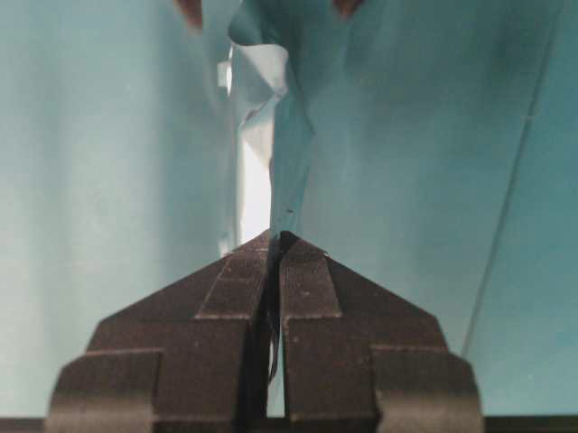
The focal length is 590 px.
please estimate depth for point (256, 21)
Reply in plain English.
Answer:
Point (256, 21) lies at roughly 26.3 centimeters from the camera.
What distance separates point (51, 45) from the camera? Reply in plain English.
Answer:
Along the camera's viewing axis, point (51, 45) is 26.0 centimeters out.
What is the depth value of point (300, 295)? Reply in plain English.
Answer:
Point (300, 295) appears at a camera distance of 10.3 centimeters.
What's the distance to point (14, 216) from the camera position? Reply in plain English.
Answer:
Point (14, 216) lies at roughly 29.8 centimeters from the camera.
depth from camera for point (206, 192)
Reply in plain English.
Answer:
The camera is separated from point (206, 192) by 30.3 centimeters.
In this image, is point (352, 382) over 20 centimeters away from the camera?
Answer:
no
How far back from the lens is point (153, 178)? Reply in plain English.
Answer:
The z-distance from the camera to point (153, 178) is 29.6 centimeters.
